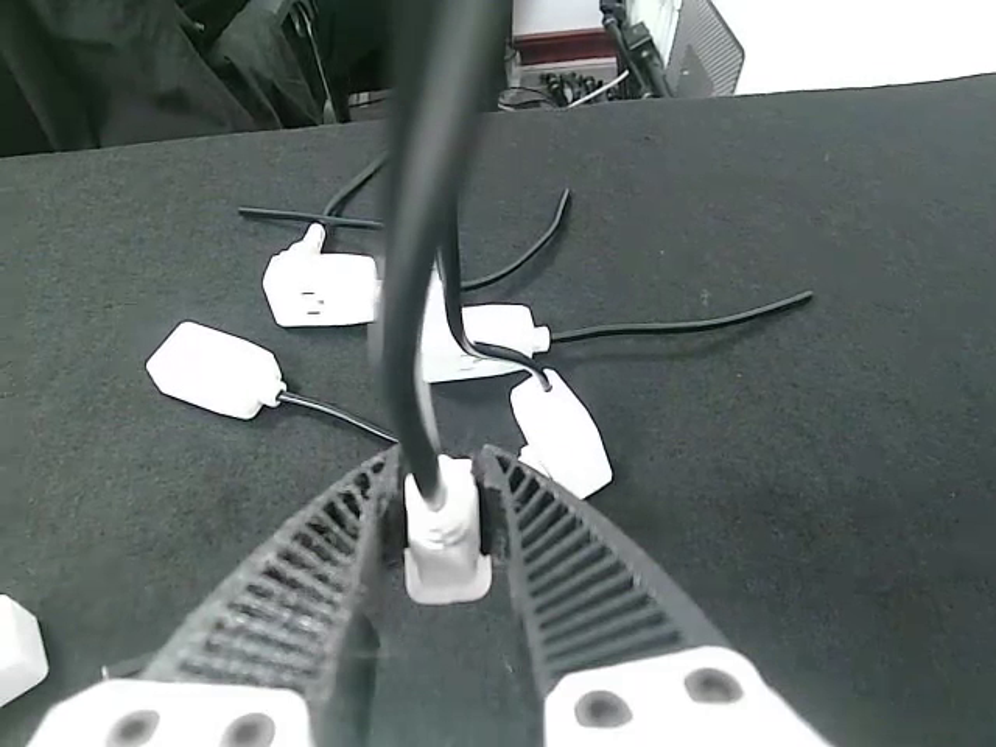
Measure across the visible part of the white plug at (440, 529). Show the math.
Actual span ≈ 1.2 cm
Edge pixels: (408, 529), (480, 529)
Apparent span = 480 - 408 = 72 px
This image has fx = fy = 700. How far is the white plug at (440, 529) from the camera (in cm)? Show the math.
Depth = focal length * actual span / apparent span = 700 * 1.2 / 72 = 11.7 cm
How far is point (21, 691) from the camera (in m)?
0.23
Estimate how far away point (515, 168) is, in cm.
36.1
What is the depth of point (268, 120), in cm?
62.6
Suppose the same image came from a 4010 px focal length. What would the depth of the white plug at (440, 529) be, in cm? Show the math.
Depth = focal length * actual span / apparent span = 4010 * 1.2 / 72 = 66.8 cm
